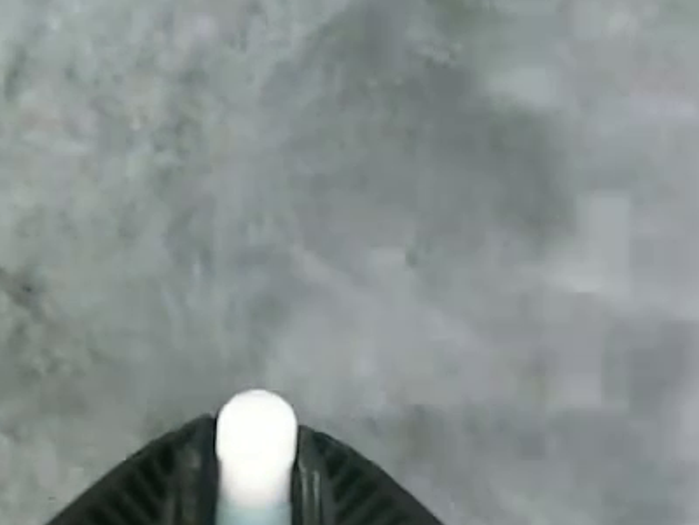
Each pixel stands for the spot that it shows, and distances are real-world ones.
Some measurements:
The point at (229, 60) and the point at (619, 27) are 5.9 centimetres apart.
The distance from the camera to the point at (425, 310) is 12.8 centimetres.
Seen from the camera, the point at (376, 97) lies at a depth of 12.1 centimetres.
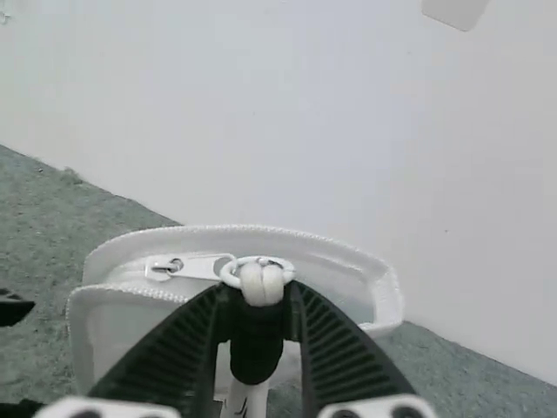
The point at (392, 231) and the point at (544, 218) are 14.9 centimetres apart.
The distance from the camera to the point at (38, 234) is 41.8 centimetres.
Seen from the camera, the point at (392, 231) lies at a depth of 44.9 centimetres.
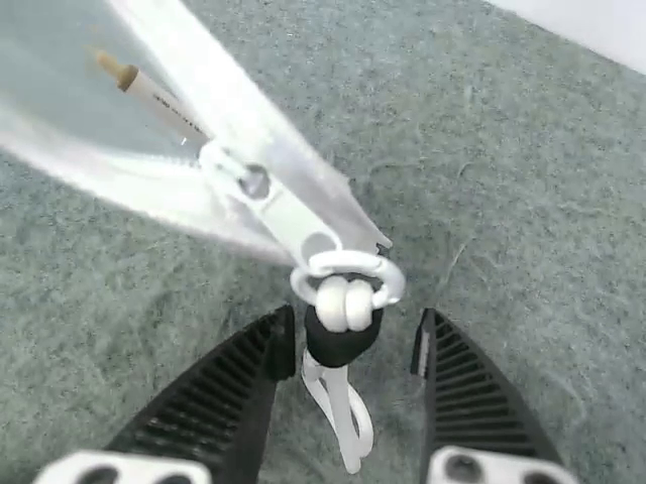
The point at (511, 43) and the point at (507, 161) are 12.2 centimetres apart.
The distance from the camera to the point at (507, 161) is 30.6 centimetres.
Seen from the camera, the point at (25, 172) lies at a depth of 29.7 centimetres.
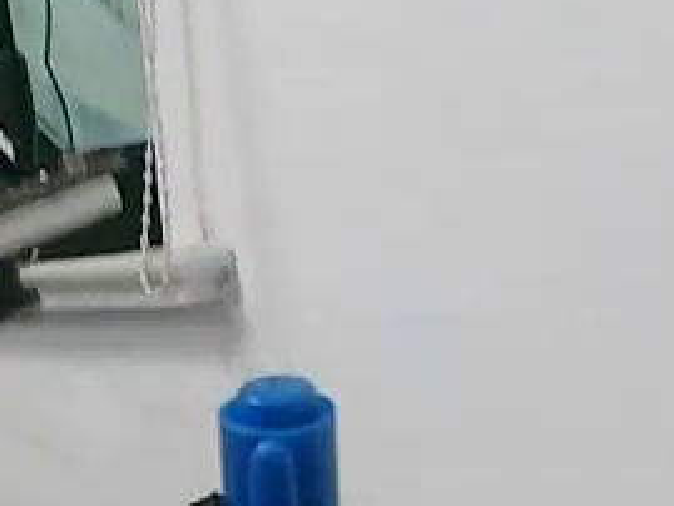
The point at (301, 246) and the point at (409, 376) are 10.4 centimetres apart.
The distance from the camera to the point at (301, 246) is 66.3 centimetres.
Seen from the camera, the point at (409, 376) lies at a depth of 61.9 centimetres.
